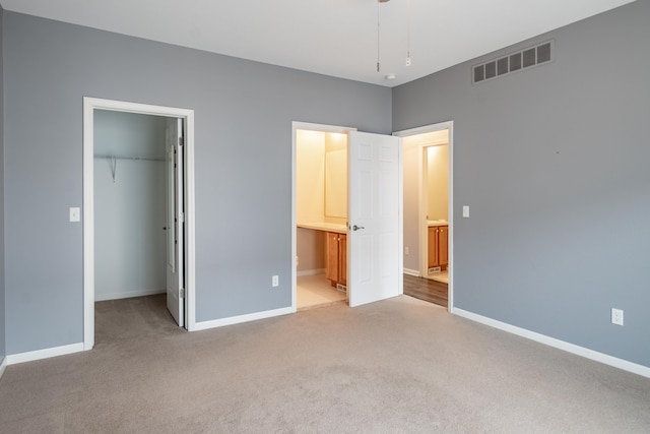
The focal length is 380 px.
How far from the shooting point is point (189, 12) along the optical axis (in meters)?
2.92

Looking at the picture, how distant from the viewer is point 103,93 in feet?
10.6

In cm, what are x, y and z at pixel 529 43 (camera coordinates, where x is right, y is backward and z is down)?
(183, -340, -155)

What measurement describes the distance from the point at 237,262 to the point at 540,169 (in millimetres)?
2990

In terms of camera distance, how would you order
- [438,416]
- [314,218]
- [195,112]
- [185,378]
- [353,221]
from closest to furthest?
[438,416] → [185,378] → [195,112] → [353,221] → [314,218]

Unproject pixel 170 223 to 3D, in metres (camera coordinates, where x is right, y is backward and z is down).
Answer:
(-1.69, -4.14, 0.07)

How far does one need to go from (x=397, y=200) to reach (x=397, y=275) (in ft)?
3.20

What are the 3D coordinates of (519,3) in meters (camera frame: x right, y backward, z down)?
(1.42, -2.79, -1.56)

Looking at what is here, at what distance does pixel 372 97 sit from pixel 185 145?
241 centimetres

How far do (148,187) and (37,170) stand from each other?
203 centimetres

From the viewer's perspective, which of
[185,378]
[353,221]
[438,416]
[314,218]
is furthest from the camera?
[314,218]

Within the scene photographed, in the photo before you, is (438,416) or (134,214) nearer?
(438,416)

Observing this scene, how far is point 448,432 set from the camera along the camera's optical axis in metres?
2.07

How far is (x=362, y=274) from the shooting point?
4.55 m

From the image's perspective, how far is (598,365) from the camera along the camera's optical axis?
2.93 metres

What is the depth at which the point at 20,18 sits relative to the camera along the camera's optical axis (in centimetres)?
293

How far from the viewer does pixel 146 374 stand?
9.06 feet

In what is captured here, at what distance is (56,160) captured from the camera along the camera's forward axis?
3.07 metres

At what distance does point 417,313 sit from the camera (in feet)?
13.8

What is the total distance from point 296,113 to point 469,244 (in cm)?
235

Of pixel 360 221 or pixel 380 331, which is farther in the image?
pixel 360 221

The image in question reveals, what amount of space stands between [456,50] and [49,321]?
431 centimetres

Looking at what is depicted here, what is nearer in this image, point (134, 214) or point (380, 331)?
point (380, 331)
